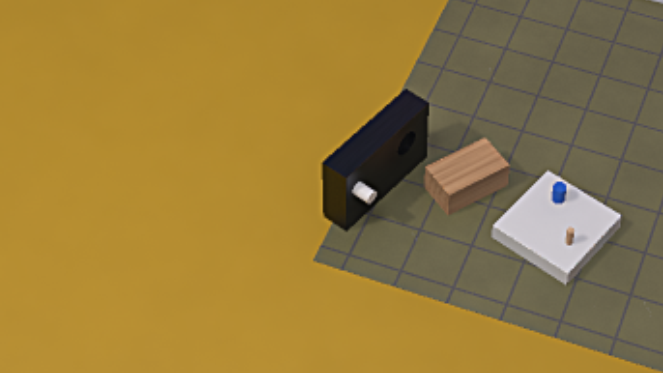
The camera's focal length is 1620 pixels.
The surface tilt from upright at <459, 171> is 90 deg.
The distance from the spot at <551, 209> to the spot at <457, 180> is 2.5 inches.
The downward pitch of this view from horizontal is 51 deg.
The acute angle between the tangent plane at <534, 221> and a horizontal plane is 0 deg.
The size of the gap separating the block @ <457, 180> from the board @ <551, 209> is 0.7 inches.
